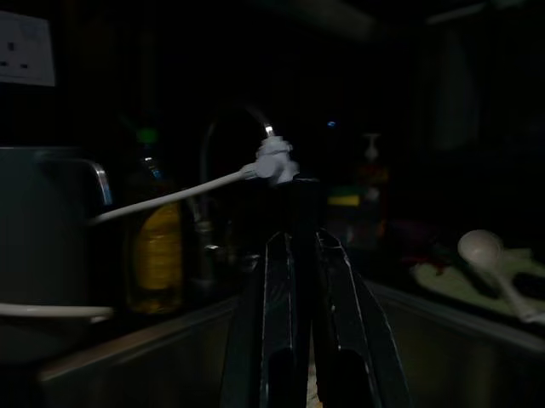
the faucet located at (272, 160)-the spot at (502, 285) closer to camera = The faucet located at (272, 160).
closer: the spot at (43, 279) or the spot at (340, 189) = The spot at (43, 279).
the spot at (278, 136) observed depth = 451 millimetres.
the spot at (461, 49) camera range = 790 millimetres.
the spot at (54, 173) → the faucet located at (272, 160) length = 239 millimetres.
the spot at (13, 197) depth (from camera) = 347 millimetres.
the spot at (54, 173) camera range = 364 millimetres.
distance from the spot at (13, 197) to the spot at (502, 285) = 687 millimetres.
